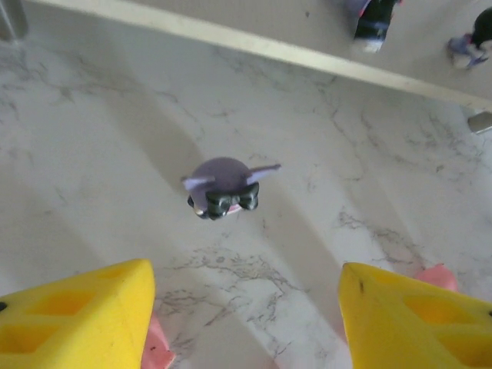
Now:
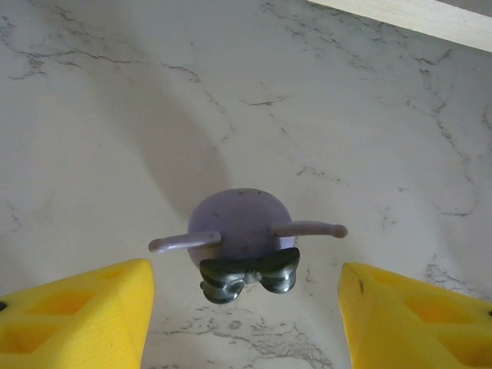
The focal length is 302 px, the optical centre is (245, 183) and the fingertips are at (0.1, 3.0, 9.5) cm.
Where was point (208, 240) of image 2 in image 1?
[208, 178]
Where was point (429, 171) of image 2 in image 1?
[332, 152]
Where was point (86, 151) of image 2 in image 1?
[106, 149]
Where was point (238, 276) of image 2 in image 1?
[226, 198]
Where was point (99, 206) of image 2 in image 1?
[119, 185]
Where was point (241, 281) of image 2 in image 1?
[229, 202]
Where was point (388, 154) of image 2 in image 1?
[305, 143]
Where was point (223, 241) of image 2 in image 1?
[216, 180]
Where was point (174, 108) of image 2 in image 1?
[163, 119]
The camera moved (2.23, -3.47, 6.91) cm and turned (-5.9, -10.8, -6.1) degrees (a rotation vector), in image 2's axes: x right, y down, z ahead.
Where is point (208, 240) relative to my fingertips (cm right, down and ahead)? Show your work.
Same point in image 1: (208, 178)
Lens distortion: small
Without the rotation = (208, 178) rotated by (5.9, 10.8, 6.1) degrees = (267, 146)
Shift in y = 146 - 240 = -94 px
Pixels from centre = 146 - 183 = -37 px
Depth = (focal length · move down - pixels from centre · move ahead) / shift = (302 · (-3.47) - (-37) · 6.91) / (-94) = (-1047.94 - (-255.67)) / (-94) = -792.27 / (-94) = 8.4 cm
Right of the camera = (x - centre x) · depth / focal length = (208 - 245) · 8.4 / 302 = -1.0 cm
Down from the camera = (y - centre y) · depth / focal length = (240 - 183) · 8.4 / 302 = 1.6 cm
From the fingertips = (right, down, depth) - fingertips = (-1.0, 1.6, 8.4) - (0.1, 3.0, 9.5) = (-1.1, -1.4, -1.1) cm
Between the fingers? maybe
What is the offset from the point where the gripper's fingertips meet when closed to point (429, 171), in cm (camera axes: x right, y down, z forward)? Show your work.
Same point in image 1: (332, 152)
Lens distortion: small
Without the rotation = (332, 152) rotated by (5.9, 10.8, 6.1) degrees = (405, 130)
Shift in y = 130 - 171 = -41 px
Pixels from centre = 130 - 183 = -53 px
Depth = (focal length · move down - pixels from centre · move ahead) / shift = (302 · (-3.47) - (-53) · 6.91) / (-41) = (-1047.94 - (-366.23)) / (-41) = -681.71 / (-41) = 16.6 cm
Right of the camera = (x - centre x) · depth / focal length = (429 - 245) · 16.6 / 302 = 10.1 cm
Down from the camera = (y - centre y) · depth / focal length = (171 - 183) · 16.6 / 302 = -0.7 cm
From the fingertips = (right, down, depth) - fingertips = (10.1, -0.7, 16.6) - (0.1, 3.0, 9.5) = (10.0, -3.7, 7.1) cm
Between the fingers? no
